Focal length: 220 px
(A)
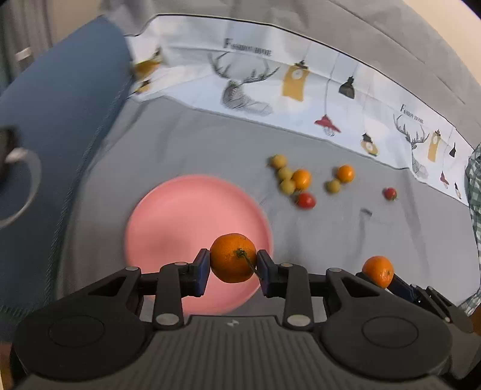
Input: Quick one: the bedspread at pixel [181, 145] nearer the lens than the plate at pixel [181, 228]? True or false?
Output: false
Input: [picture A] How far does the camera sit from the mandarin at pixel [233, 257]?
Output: 13.1 centimetres
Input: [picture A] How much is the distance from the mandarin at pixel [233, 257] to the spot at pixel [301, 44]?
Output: 55.6 centimetres
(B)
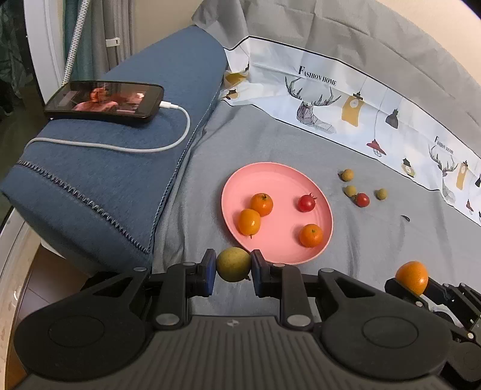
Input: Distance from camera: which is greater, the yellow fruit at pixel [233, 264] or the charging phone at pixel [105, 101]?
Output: the charging phone
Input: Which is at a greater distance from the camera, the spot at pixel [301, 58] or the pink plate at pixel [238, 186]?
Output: the spot at pixel [301, 58]
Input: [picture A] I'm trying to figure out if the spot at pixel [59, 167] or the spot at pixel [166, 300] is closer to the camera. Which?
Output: the spot at pixel [166, 300]
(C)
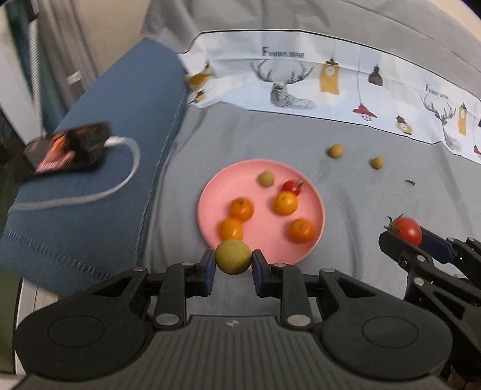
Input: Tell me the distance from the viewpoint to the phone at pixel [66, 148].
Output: 22.2 centimetres
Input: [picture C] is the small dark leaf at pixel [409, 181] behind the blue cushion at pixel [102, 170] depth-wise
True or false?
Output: true
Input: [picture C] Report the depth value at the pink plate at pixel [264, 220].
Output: 35.3 centimetres
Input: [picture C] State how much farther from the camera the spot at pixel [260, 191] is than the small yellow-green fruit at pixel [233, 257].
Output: 25.2 centimetres
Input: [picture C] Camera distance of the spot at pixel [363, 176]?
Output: 40.9 centimetres
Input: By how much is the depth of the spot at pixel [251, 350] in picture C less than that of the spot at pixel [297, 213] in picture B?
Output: 33.8 centimetres
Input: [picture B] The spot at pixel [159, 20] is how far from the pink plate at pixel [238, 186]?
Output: 84.2 centimetres
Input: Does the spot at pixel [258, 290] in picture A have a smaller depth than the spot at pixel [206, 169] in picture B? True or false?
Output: true
